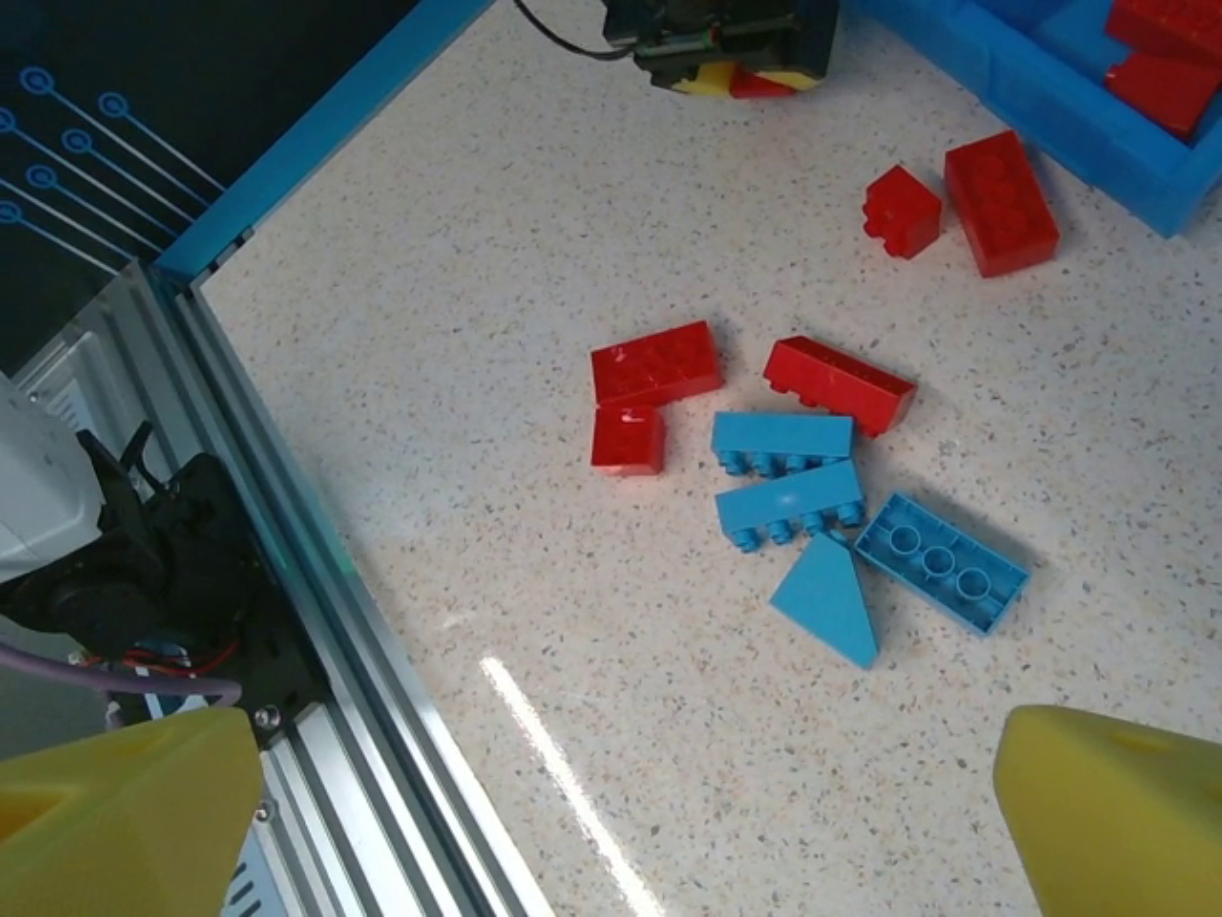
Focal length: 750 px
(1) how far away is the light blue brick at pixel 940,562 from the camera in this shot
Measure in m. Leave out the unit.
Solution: 0.321
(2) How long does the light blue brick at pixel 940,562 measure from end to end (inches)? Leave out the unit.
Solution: 2.5
